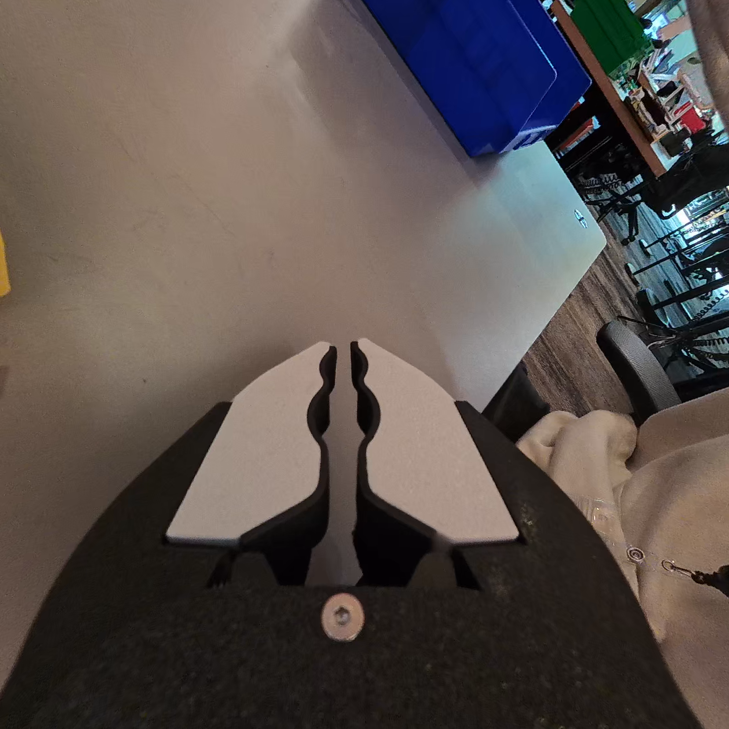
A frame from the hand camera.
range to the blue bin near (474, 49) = 36.5 cm.
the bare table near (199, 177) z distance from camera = 18.9 cm.
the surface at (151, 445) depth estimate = 13.0 cm.
